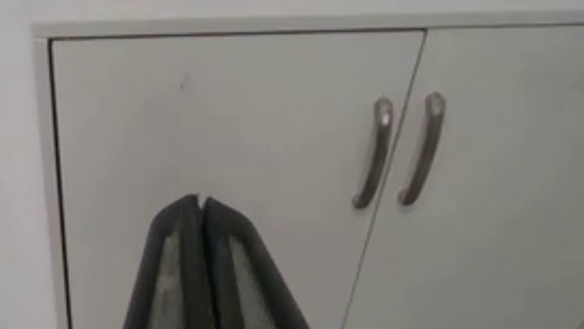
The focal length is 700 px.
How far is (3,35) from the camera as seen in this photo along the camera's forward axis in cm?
67.1

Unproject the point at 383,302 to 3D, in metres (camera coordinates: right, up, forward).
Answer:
(0.076, -0.119, 0.623)

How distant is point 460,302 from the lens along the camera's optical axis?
0.65 metres

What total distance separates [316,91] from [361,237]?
144 millimetres

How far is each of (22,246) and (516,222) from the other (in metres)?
0.54

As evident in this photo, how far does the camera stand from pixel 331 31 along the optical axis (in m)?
0.46

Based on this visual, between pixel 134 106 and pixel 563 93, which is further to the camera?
pixel 563 93

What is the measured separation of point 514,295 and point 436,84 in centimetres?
25.1

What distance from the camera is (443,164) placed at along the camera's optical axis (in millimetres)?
551

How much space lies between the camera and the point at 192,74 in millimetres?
442

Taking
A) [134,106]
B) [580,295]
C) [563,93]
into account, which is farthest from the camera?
[580,295]

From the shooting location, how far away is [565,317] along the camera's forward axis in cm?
70.4

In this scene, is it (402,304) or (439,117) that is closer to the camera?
(439,117)

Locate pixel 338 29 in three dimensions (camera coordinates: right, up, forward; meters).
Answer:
(0.025, 0.082, 0.460)

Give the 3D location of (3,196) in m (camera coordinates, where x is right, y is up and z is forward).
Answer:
(-0.329, -0.034, 0.762)

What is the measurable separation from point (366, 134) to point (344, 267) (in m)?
0.13

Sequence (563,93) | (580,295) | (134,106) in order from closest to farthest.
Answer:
(134,106), (563,93), (580,295)

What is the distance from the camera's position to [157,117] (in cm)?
45.0

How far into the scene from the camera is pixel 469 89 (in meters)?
0.52

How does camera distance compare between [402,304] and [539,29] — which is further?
[402,304]

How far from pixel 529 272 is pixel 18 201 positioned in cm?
53.0

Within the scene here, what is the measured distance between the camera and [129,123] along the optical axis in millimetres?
445

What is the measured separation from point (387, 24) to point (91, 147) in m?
0.20
